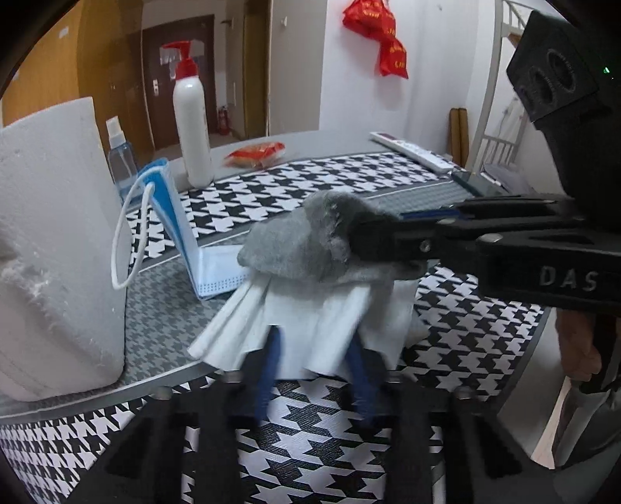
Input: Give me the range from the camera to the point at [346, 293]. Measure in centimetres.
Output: It's roughly 11.8 cm from the lens.
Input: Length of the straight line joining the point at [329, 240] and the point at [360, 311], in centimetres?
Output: I'd say 3.7 cm.
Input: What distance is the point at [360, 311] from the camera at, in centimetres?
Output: Its depth is about 11.2 cm.
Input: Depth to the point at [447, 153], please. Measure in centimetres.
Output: About 182.1 cm from the camera.
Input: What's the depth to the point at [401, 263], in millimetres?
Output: That's 106 mm.
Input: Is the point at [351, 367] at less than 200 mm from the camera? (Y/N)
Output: Y
